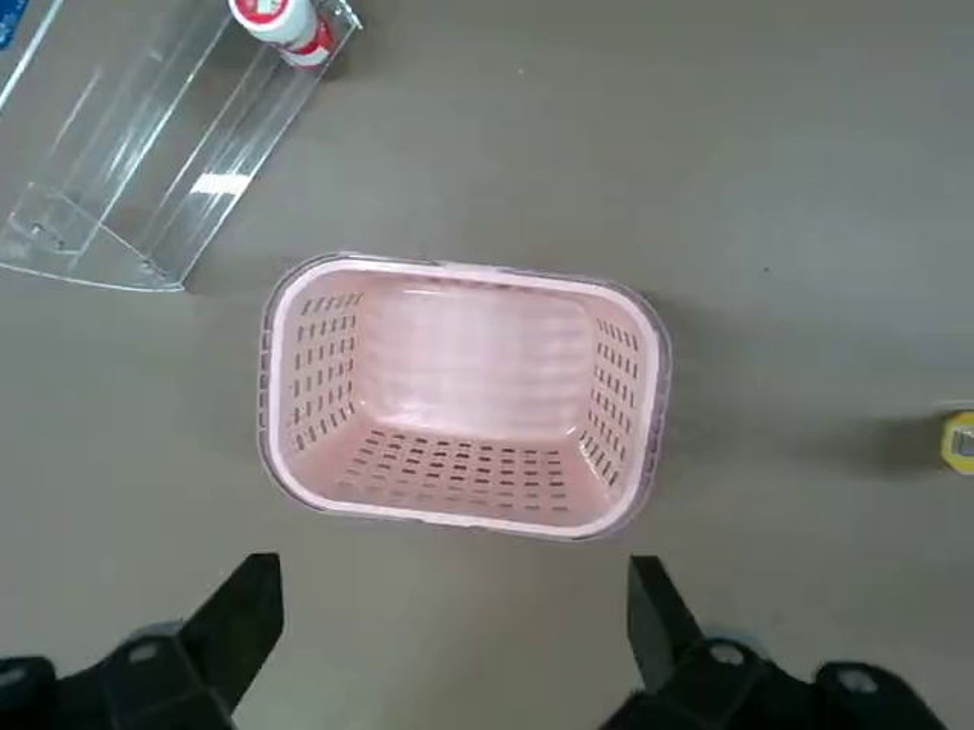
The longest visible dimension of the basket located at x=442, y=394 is thirty centimetres.
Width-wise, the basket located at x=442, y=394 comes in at twenty centimetres.
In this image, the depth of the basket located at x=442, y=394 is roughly sixty-one centimetres.
